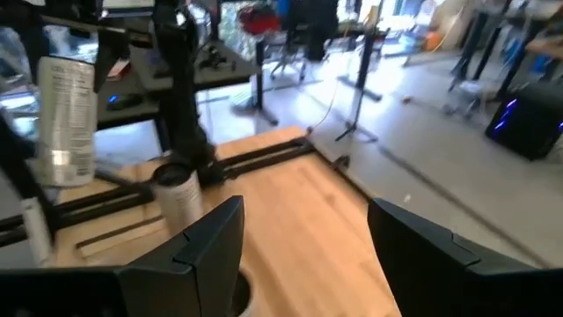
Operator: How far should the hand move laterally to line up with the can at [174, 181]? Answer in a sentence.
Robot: To be in line with the can at [174, 181], the fingertips should slide 16.0 centimeters to the left.
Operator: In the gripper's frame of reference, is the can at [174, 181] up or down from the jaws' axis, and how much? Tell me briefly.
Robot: Shift 10.6 centimeters down.
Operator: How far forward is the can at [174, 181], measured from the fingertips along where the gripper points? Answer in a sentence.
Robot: The along-axis distance from the fingertips to the can at [174, 181] works out to 24.7 centimeters.
